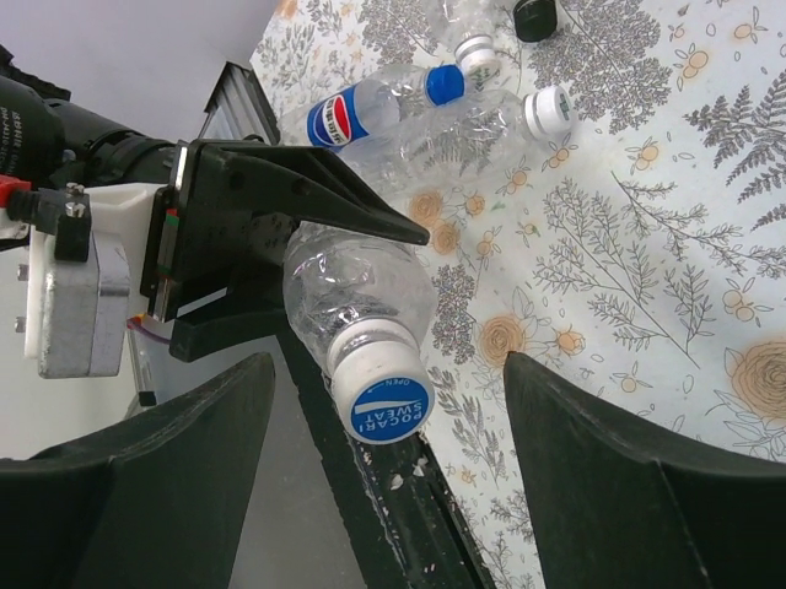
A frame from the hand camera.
If the two were slid sideways, each keeping its distance from the camera, until they overlapped in the picture, which of the white bottle cap at <383, 392> or the blue cap at <443, 80> would be partly hidden?
(A) the white bottle cap
(B) the blue cap
B
In pixel coordinates with the origin at the top-left and y increasing downward, which has the smaller y value: the blue cap at <443, 80> or the white bottle cap at <383, 392>?
(A) the white bottle cap
(B) the blue cap
B
